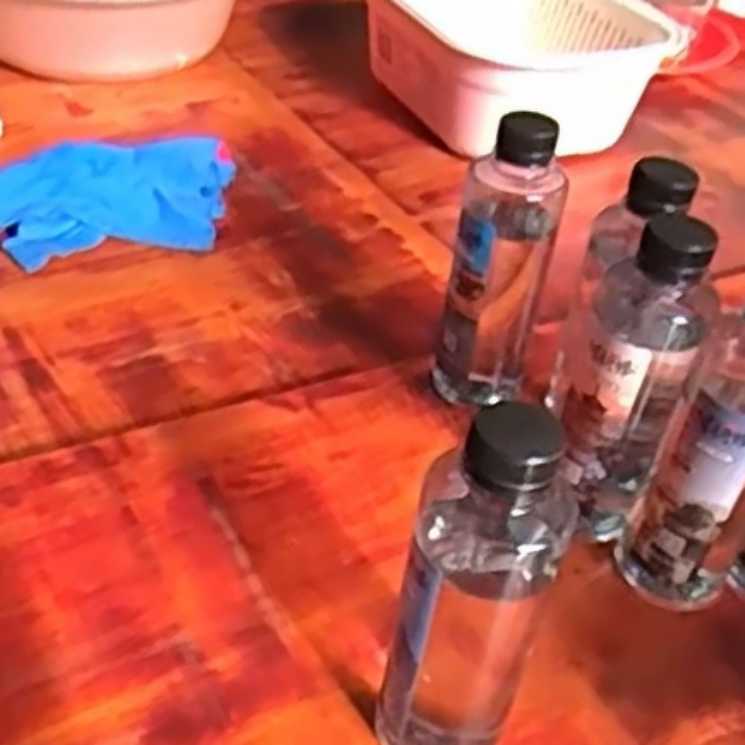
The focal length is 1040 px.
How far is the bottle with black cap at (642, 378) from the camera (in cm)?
51.0
